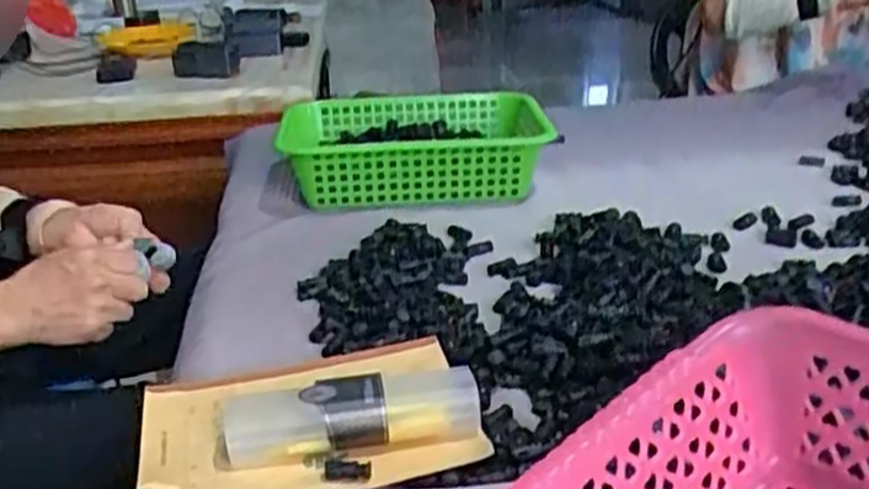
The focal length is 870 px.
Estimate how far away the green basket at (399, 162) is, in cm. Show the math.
Endpoints: (276, 150), (558, 136)
Real size ≈ 32.6 cm
Size in the image = √((558 - 276)² + (150 - 136)²) = 282 px
Distance from the camera = focal length · real size / size in the image = 870 · 32.6 / 282 = 100.6 cm
